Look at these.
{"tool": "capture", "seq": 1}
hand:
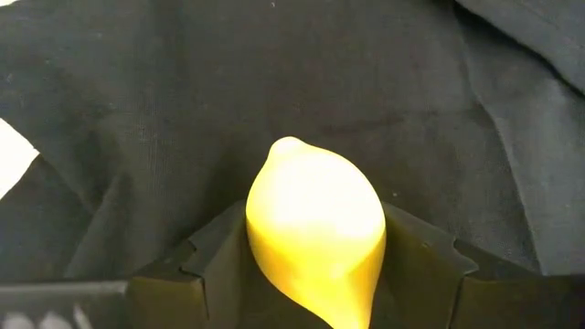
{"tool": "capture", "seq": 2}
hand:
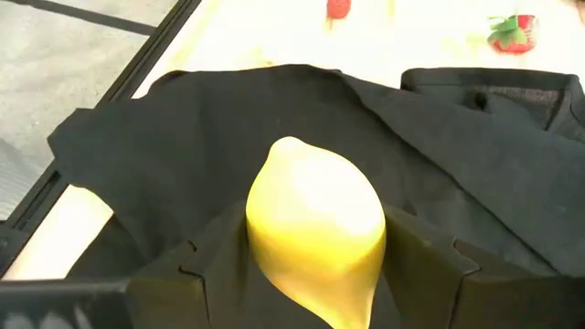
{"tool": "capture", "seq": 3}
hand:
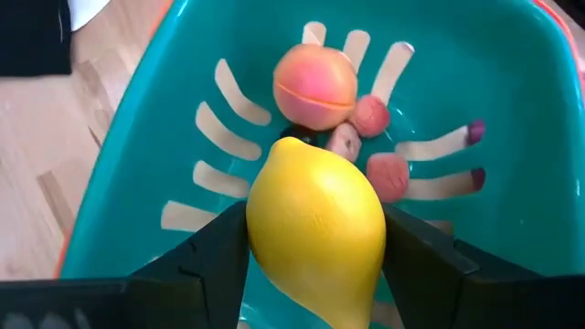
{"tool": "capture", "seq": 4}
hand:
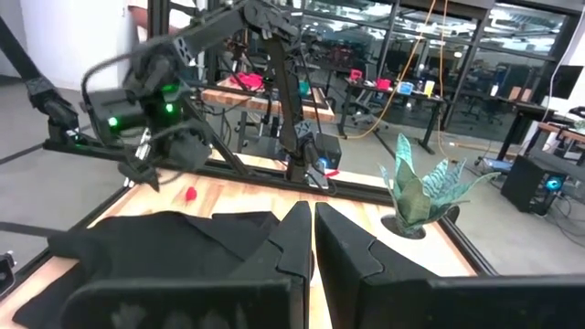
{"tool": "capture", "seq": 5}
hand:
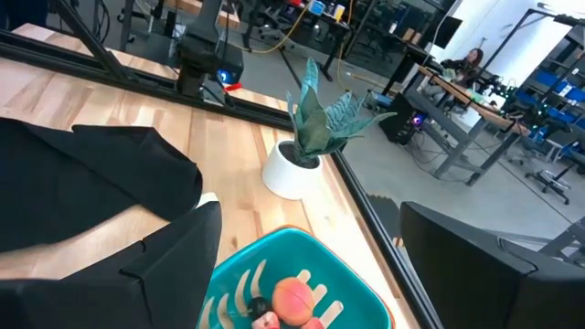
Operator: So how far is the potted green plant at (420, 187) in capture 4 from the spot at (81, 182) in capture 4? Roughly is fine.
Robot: 245 centimetres
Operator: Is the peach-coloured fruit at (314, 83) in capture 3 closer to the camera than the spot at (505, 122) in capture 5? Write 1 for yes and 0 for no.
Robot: 1
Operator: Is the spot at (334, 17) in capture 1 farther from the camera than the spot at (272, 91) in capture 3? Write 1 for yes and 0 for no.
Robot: 0
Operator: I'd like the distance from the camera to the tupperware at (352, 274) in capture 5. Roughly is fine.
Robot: 35 centimetres
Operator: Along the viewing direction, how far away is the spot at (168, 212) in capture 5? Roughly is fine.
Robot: 41 centimetres
